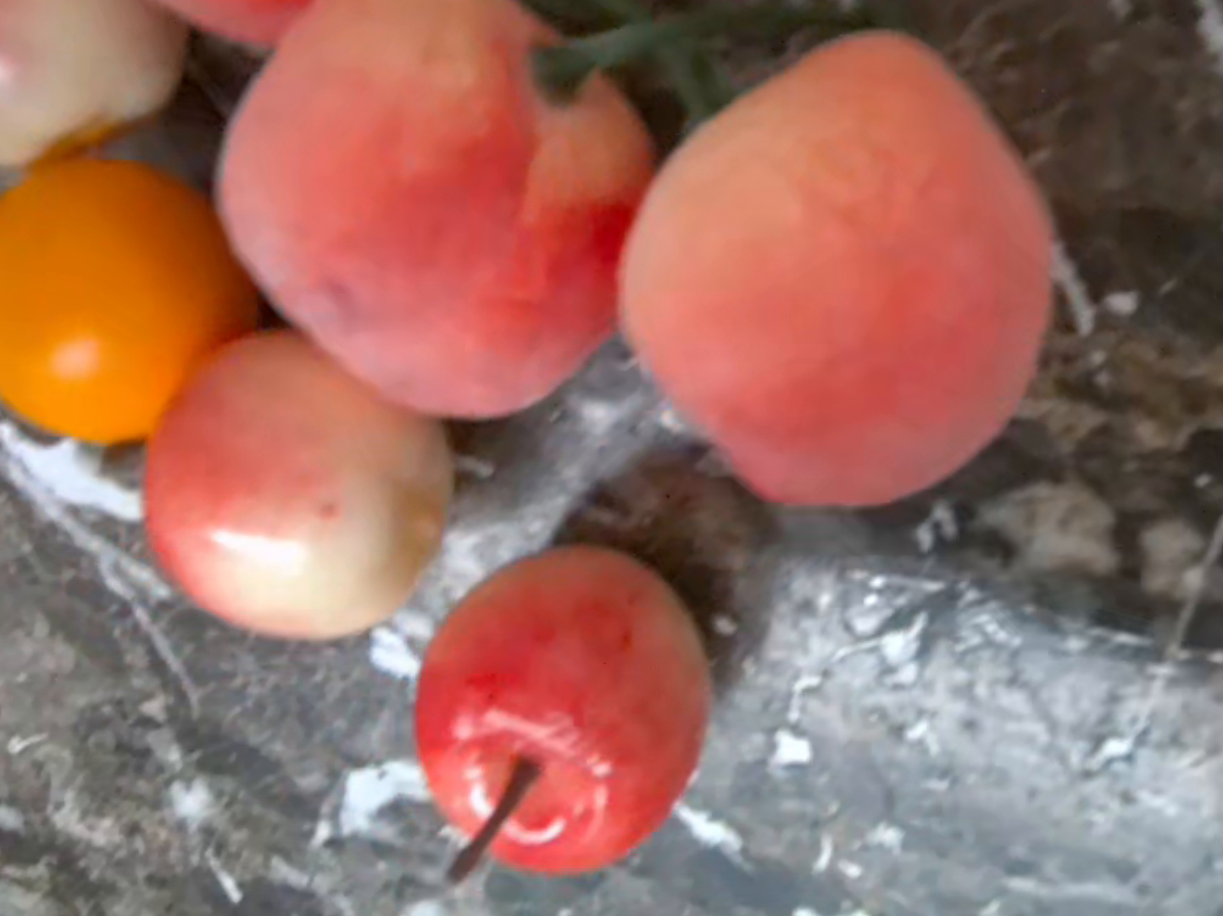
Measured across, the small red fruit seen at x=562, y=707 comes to 0.033 m.
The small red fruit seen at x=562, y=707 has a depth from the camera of 0.120 m.
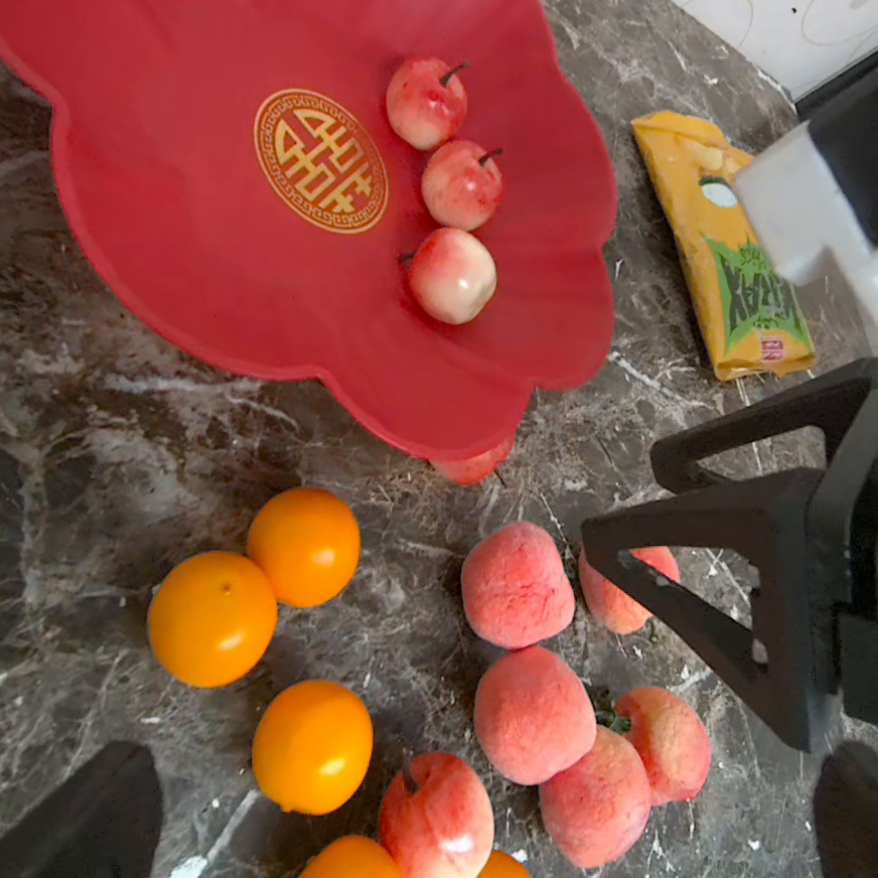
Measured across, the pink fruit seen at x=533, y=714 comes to 0.039 m.
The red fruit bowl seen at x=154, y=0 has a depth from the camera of 0.238 m.
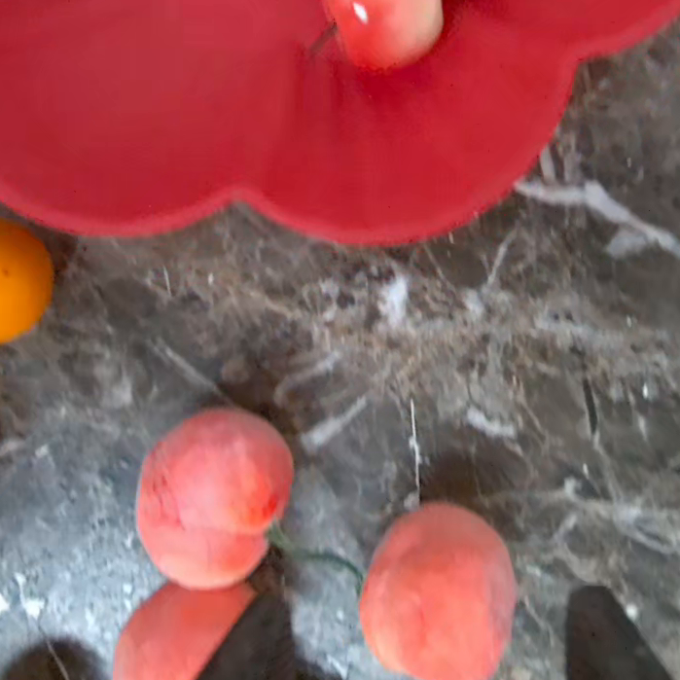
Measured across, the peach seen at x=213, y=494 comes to 0.036 m.
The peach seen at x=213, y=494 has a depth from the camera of 0.163 m.
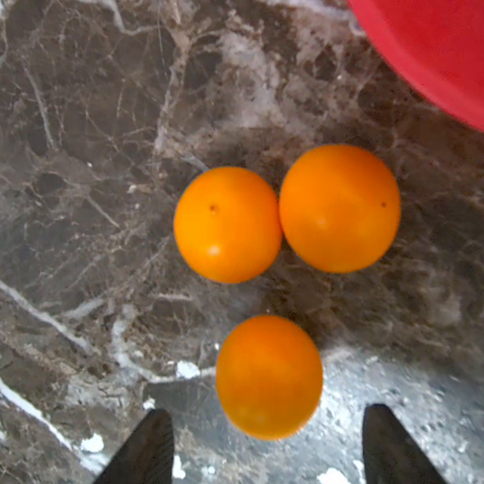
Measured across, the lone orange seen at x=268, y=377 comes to 0.032 m.
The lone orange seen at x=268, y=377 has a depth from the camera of 0.103 m.
